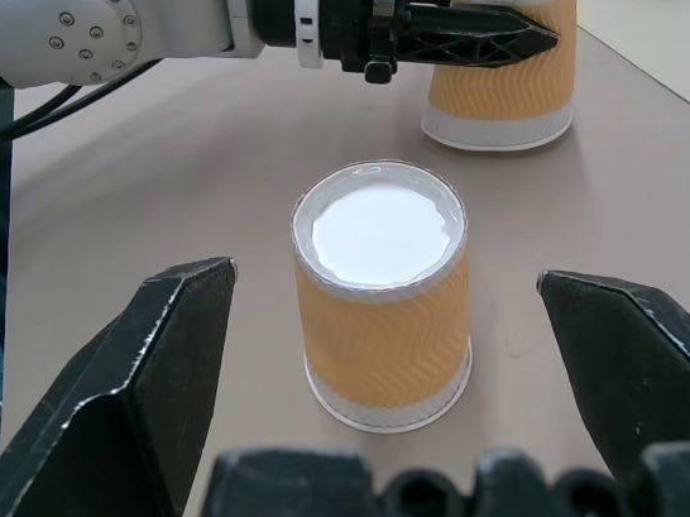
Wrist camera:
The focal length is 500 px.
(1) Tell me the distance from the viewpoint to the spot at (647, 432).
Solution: Close to 70 millimetres.
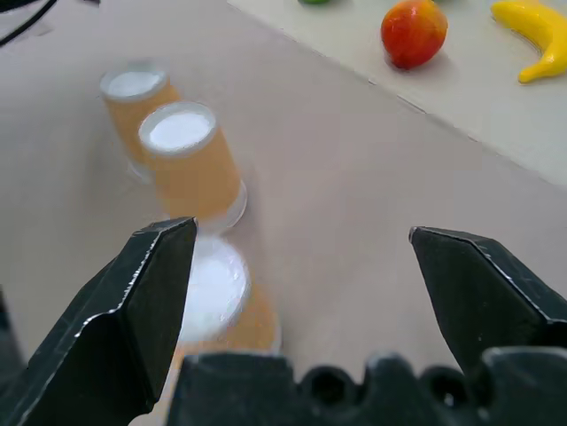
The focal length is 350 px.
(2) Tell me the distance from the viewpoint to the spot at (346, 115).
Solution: Close to 372 millimetres.
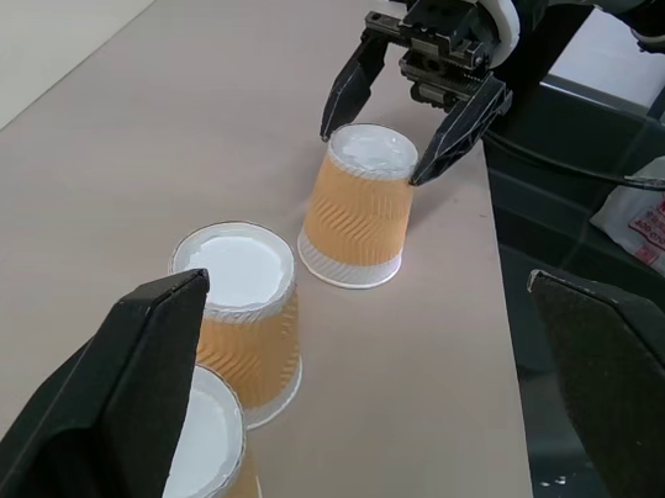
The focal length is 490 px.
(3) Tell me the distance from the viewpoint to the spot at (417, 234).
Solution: Close to 363 millimetres.
